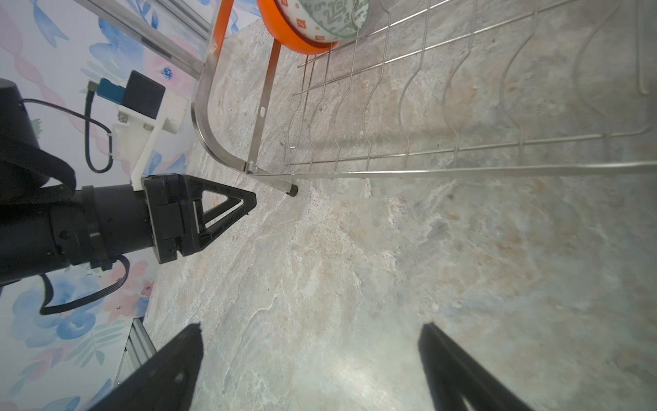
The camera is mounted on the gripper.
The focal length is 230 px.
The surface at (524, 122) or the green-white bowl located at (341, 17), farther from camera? the green-white bowl located at (341, 17)
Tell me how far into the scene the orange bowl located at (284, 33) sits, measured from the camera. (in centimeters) 23 centimeters
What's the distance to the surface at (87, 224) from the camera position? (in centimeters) 17 centimeters
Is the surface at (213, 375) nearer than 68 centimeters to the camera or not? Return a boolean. true
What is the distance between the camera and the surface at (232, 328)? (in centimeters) 35 centimeters
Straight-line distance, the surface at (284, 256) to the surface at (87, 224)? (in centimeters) 20 centimeters
